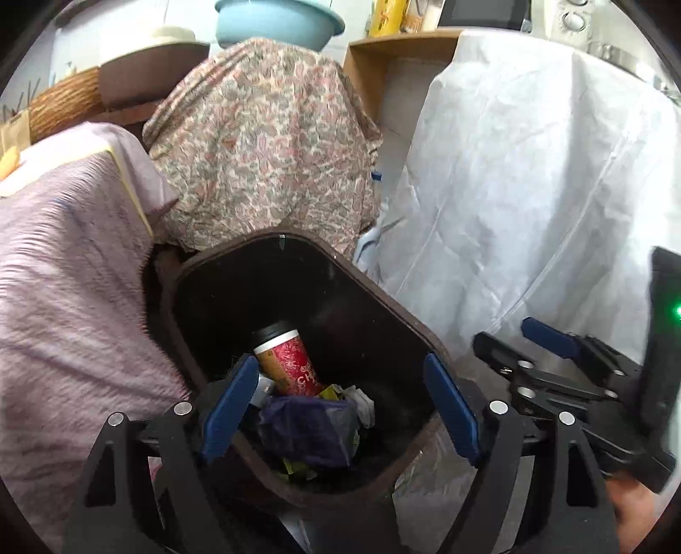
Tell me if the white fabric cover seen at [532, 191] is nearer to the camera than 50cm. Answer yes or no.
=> yes
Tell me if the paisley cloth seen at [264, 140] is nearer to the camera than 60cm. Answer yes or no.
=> yes
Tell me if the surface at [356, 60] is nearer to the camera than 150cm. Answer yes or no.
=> yes
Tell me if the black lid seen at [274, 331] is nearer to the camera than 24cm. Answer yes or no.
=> no
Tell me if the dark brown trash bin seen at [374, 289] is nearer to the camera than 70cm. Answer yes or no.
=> yes
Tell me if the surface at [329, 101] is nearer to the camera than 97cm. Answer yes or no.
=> yes
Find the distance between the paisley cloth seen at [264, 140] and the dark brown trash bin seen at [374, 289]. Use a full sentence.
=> Between the paisley cloth seen at [264, 140] and the dark brown trash bin seen at [374, 289], the distance is 39.6cm.
